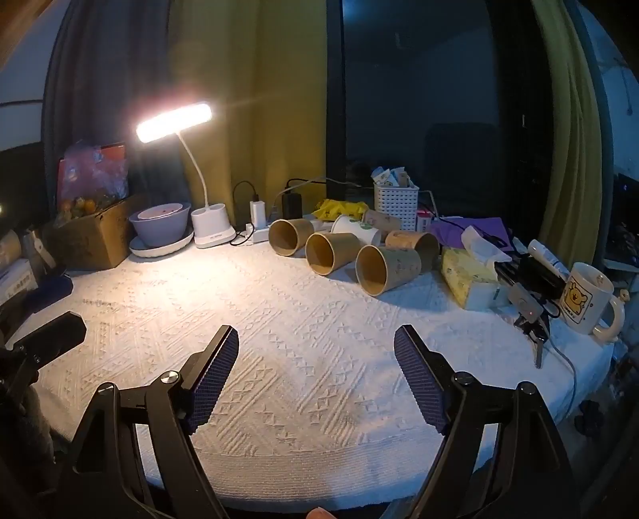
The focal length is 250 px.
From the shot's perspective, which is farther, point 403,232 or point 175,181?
point 175,181

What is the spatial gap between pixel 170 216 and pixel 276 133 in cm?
32.1

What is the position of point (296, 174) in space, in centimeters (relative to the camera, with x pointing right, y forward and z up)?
(-5.1, 59.0, 22.7)

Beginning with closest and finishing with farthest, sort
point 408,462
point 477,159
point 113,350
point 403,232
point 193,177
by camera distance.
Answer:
point 408,462
point 113,350
point 403,232
point 193,177
point 477,159

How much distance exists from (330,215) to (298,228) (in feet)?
0.442

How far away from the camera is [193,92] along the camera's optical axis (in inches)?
16.41

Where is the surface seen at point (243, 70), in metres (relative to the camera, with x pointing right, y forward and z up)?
(-0.170, 0.428, 0.455)

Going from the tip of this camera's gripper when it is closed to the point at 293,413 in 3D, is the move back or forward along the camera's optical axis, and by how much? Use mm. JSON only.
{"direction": "forward", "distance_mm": 68}

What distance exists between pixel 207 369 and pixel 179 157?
0.594 meters

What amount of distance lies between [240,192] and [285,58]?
0.355m

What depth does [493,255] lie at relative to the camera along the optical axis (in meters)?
0.330

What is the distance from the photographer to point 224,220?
0.563 m

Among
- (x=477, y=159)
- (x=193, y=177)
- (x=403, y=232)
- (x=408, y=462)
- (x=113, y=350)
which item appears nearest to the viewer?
(x=408, y=462)

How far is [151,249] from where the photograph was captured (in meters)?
0.459

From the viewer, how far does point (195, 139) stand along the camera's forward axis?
0.478 metres

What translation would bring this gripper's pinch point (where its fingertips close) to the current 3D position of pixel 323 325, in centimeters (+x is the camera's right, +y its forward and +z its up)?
(0.7, 17.8, -4.0)

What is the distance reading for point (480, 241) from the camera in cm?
33.5

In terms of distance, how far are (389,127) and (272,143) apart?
33.7 centimetres

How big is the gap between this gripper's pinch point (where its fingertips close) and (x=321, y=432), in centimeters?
12.1

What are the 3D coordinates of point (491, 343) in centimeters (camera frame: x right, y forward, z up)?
(22.7, 25.0, -10.2)

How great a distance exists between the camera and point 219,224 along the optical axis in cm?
55.5

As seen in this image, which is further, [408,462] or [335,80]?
[335,80]

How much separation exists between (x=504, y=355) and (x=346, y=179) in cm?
56.3

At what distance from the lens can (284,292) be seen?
0.373 metres

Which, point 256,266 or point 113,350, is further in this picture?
point 256,266

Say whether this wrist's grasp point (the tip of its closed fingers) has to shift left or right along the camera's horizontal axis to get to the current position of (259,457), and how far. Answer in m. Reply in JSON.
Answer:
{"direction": "left", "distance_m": 0.048}

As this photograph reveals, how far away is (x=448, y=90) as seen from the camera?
0.575 m
